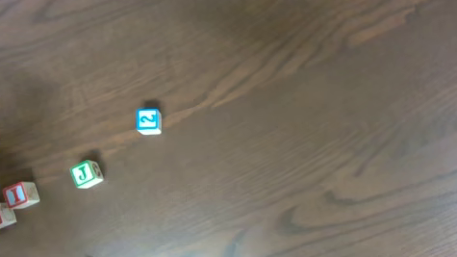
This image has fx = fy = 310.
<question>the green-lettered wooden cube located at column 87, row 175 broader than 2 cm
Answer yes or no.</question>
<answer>Yes</answer>
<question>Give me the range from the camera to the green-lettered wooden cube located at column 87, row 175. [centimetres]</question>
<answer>Approx. 42.9 cm</answer>
